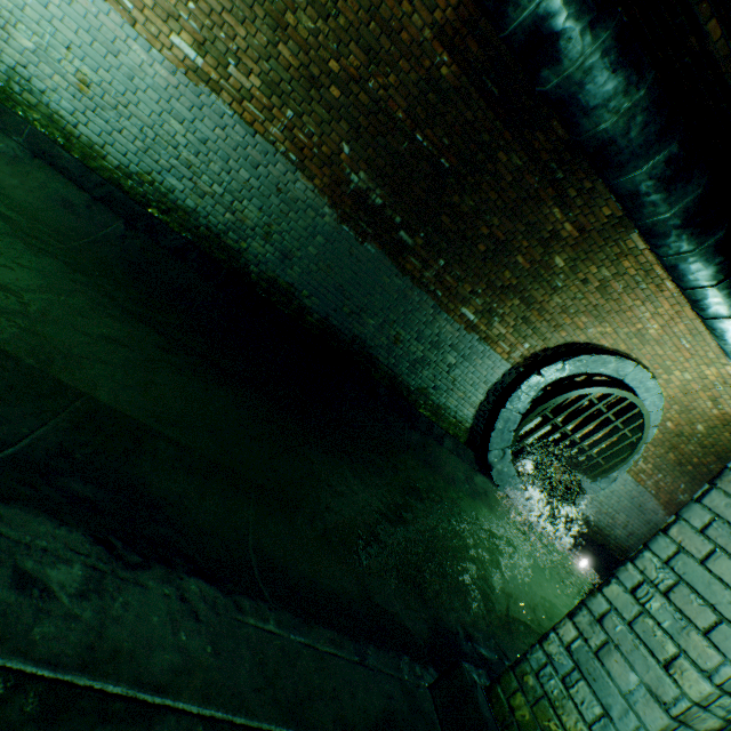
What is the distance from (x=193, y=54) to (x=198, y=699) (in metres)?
5.78

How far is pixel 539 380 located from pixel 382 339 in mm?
2887

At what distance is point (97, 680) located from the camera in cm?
103

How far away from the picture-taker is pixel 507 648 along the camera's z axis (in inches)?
129

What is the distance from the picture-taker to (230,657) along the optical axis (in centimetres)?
132

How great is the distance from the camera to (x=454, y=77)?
420 cm

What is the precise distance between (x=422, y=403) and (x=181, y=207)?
470 cm

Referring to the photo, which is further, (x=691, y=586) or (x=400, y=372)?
(x=400, y=372)

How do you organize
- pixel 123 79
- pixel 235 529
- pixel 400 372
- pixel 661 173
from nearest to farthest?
pixel 235 529 < pixel 661 173 < pixel 123 79 < pixel 400 372

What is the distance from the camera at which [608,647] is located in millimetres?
1478

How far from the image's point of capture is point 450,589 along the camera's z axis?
3494 mm

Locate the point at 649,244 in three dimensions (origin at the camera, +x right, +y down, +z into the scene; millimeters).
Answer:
(2854, -1212, 3676)

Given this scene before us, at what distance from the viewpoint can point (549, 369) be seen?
6.30 m

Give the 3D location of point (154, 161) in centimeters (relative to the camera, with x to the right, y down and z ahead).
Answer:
(-263, -255, 456)

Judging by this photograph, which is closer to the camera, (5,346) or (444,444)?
(5,346)

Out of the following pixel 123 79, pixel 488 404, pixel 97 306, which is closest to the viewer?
pixel 97 306

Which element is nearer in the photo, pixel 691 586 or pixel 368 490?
pixel 691 586

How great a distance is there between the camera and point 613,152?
3.02m

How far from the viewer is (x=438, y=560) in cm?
410

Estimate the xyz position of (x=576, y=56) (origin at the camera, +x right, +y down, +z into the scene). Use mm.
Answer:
(1518, -2226, 2633)

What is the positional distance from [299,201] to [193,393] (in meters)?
3.03

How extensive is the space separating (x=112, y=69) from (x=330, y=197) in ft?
9.10

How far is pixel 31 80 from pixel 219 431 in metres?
4.59
